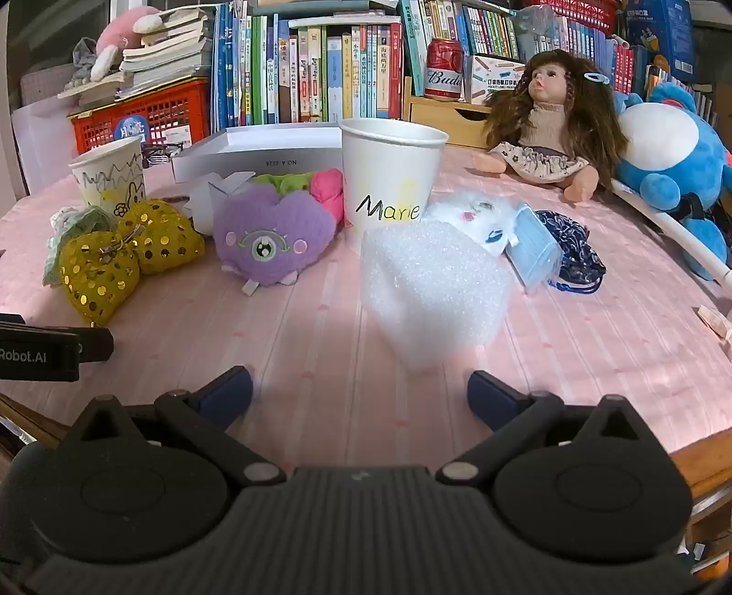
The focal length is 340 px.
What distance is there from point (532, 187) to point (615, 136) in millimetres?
144

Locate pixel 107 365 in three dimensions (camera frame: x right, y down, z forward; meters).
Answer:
(-0.142, 0.042, 0.149)

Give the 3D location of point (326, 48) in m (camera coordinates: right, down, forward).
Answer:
(-0.065, -0.449, 0.515)

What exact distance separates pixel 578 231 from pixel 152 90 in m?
0.71

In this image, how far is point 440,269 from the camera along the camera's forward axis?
147mm

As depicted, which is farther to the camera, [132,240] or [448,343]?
[132,240]

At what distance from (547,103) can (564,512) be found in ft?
1.70

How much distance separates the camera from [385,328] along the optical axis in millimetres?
175

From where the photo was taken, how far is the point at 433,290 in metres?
0.14

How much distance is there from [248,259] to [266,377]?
0.08m

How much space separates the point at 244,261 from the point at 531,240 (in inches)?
7.58

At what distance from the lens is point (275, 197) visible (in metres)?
0.22

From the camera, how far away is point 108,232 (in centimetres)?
19.6

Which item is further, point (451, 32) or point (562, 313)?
point (451, 32)

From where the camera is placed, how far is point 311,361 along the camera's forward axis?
0.16 metres

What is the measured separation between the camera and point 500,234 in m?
0.22

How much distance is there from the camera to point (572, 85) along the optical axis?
0.35m

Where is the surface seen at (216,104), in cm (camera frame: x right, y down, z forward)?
(-27.7, -35.5, 53.7)

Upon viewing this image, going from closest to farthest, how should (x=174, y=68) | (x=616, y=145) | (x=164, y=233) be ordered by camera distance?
(x=164, y=233), (x=616, y=145), (x=174, y=68)

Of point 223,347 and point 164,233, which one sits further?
point 164,233

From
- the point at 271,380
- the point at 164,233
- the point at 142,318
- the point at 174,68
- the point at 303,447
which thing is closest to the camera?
the point at 303,447

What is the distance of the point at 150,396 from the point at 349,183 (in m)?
0.17

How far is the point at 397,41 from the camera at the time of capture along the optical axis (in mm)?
470
